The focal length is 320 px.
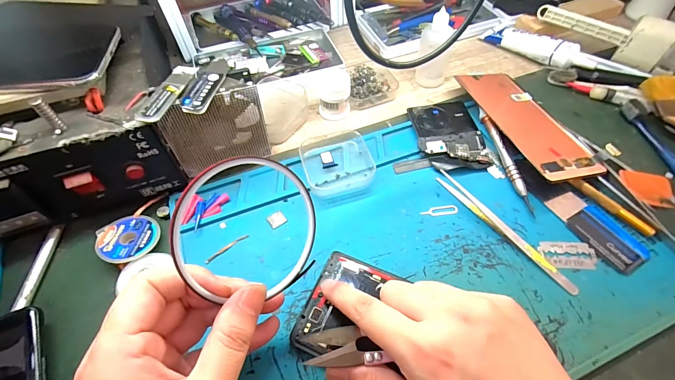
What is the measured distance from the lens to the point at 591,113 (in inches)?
13.71

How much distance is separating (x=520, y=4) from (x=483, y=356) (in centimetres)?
49.6

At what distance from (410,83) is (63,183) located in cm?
35.0

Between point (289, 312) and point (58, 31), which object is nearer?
point (289, 312)

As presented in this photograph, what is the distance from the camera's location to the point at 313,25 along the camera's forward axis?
0.43 meters

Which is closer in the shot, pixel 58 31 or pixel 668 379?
pixel 668 379

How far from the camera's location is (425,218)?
0.28 m

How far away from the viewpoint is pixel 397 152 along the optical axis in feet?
1.05

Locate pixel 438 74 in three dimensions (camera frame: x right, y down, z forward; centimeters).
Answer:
(11.7, -13.4, 37.4)

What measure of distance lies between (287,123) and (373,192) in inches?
4.85

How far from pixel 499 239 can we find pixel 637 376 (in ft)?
0.38

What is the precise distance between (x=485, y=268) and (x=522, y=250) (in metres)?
0.03

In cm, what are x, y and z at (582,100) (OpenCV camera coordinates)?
(27.3, -10.0, 36.1)

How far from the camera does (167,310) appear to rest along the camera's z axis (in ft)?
0.56

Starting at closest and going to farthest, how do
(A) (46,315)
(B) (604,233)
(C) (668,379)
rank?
1. (C) (668,379)
2. (A) (46,315)
3. (B) (604,233)

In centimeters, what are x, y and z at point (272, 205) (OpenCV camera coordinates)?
(-5.8, 1.4, 28.9)

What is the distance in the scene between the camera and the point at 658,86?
33.2 cm

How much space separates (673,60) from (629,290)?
29.1 centimetres

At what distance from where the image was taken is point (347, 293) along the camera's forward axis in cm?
20.8

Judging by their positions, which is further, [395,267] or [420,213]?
[420,213]

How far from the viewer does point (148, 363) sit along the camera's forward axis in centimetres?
14.5

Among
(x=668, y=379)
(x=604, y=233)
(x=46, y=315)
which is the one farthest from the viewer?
(x=604, y=233)

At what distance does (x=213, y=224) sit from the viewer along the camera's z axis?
0.28 meters
